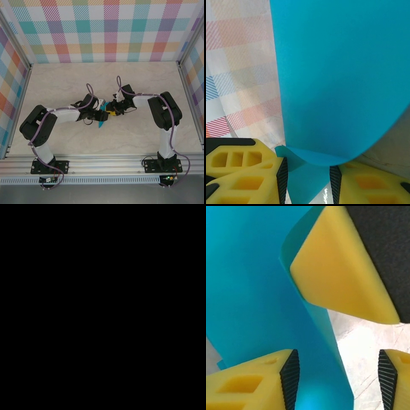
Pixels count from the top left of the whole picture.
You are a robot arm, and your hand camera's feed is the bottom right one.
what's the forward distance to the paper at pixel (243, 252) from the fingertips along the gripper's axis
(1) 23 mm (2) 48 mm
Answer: (1)
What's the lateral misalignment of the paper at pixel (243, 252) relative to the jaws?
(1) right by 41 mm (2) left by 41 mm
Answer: (2)
